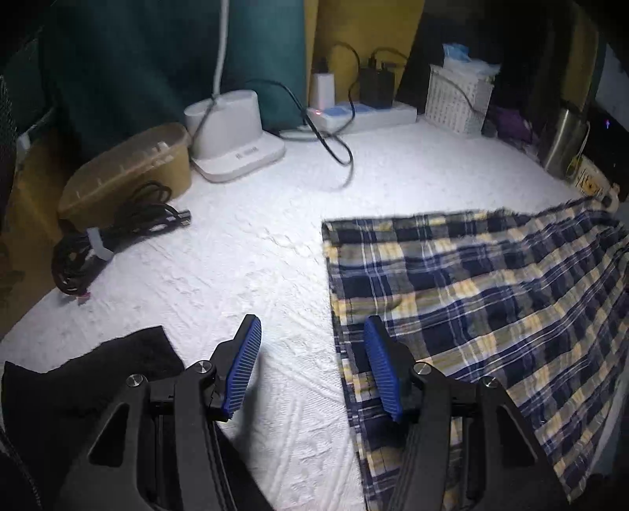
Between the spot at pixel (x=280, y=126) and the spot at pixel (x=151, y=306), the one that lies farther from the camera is the spot at pixel (x=280, y=126).
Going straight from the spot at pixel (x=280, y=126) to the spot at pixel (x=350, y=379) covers 31 cm.
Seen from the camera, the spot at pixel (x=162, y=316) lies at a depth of 14 cm.
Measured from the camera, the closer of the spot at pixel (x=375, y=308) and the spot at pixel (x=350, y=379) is the spot at pixel (x=350, y=379).
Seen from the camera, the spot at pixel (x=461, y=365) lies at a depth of 11 cm.
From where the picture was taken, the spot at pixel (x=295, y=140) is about 29 cm away.
